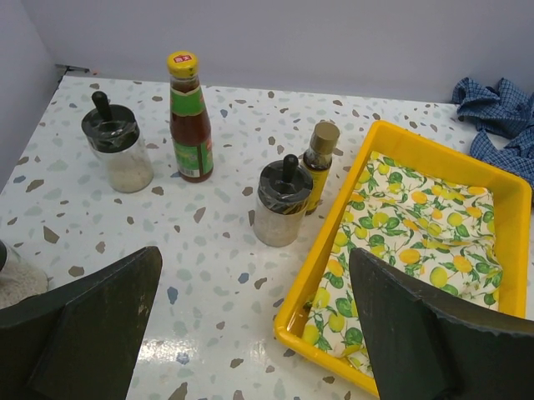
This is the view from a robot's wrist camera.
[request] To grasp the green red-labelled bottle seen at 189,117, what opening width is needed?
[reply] Roughly 44 millimetres.
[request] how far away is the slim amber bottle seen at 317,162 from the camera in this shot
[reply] 386 millimetres or so.
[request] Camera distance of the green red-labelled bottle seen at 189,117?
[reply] Roughly 387 millimetres.
